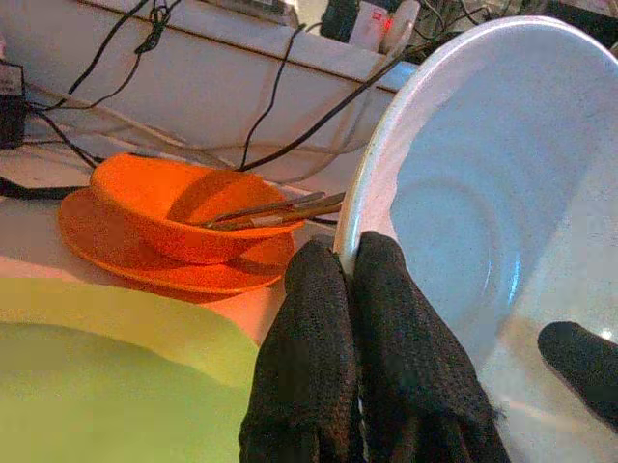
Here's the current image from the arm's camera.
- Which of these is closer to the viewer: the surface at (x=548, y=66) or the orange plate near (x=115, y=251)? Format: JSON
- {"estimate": "surface at (x=548, y=66)"}
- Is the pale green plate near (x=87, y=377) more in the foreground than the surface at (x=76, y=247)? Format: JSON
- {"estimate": true}
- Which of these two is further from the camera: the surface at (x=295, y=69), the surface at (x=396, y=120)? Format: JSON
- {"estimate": "surface at (x=295, y=69)"}
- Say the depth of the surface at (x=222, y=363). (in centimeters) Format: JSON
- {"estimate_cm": 24.2}
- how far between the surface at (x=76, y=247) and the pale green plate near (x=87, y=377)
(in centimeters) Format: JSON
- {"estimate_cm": 13.6}
